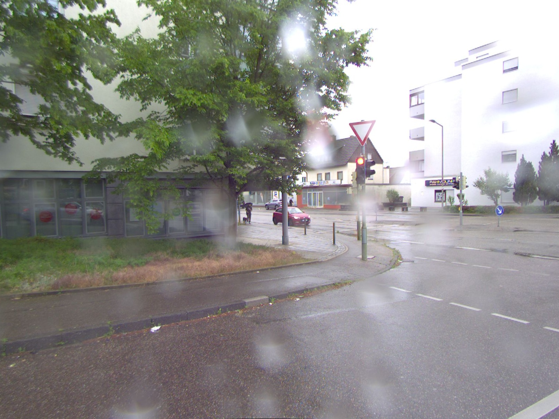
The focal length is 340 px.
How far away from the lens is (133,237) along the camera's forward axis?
10.5m

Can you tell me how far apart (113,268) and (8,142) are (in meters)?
6.14

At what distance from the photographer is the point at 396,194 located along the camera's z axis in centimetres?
4894

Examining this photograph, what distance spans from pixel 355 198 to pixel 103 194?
36907 mm

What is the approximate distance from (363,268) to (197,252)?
440 cm

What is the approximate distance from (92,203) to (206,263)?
19.6 feet

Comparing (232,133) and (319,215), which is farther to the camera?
(319,215)

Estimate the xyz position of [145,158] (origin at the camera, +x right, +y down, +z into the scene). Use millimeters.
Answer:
(-3001, -1093, 7636)

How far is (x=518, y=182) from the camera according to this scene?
30.0m

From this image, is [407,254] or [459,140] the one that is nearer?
[407,254]

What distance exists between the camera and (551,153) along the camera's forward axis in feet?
97.9

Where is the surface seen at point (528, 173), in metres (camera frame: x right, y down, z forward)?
(20.85, -2.86, 29.51)

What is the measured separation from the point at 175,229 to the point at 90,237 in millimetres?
3303

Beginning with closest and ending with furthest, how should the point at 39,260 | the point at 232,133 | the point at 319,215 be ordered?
1. the point at 39,260
2. the point at 232,133
3. the point at 319,215

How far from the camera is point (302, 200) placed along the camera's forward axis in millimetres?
56352

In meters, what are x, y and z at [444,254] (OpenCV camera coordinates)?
(5.76, 1.52, 12.19)

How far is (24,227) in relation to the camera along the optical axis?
32.8ft

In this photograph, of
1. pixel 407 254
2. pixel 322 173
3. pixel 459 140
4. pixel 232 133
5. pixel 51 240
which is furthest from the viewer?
pixel 322 173

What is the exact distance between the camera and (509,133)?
110 feet

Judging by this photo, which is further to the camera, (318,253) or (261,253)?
(318,253)

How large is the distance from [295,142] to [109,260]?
554 centimetres

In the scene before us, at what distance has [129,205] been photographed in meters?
7.50

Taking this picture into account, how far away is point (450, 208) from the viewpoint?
33732 mm
